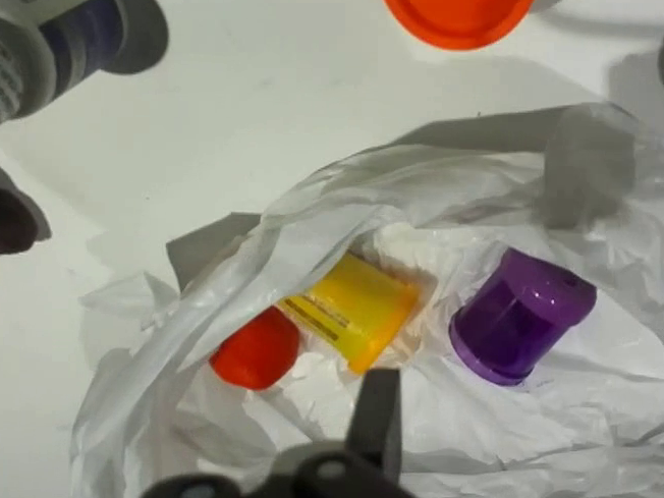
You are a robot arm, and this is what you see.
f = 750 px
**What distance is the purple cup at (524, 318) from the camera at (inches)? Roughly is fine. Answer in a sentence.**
In camera coordinates, the purple cup at (524, 318) has a depth of 13 in.

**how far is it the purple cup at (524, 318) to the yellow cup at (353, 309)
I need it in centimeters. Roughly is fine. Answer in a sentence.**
The purple cup at (524, 318) and the yellow cup at (353, 309) sit about 8 cm from each other.

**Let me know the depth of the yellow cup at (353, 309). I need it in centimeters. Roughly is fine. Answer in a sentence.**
In this image, the depth of the yellow cup at (353, 309) is roughly 34 cm.

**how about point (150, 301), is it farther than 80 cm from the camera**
No.

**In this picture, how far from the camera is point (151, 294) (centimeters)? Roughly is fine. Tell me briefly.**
Point (151, 294) sits 32 cm from the camera.

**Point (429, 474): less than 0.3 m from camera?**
No.

